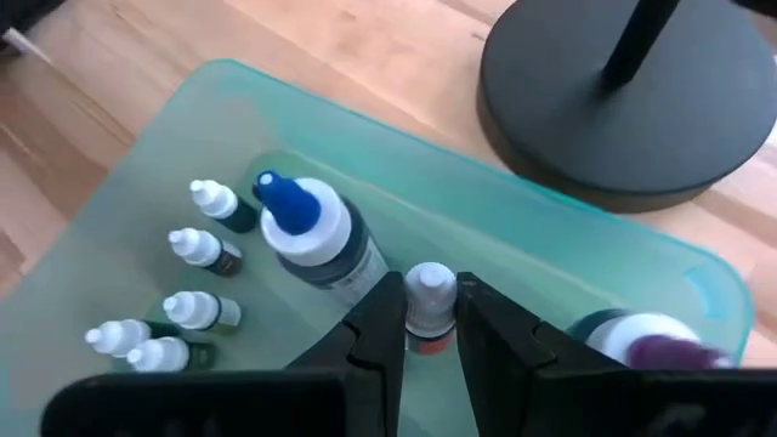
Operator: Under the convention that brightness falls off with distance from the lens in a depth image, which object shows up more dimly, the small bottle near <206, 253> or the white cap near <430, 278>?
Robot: the small bottle
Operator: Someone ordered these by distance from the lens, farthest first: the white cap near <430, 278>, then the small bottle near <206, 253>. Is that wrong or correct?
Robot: wrong
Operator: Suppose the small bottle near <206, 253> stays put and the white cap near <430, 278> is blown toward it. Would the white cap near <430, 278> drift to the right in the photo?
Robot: no
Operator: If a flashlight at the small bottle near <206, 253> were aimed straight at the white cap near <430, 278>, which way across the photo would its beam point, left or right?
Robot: right
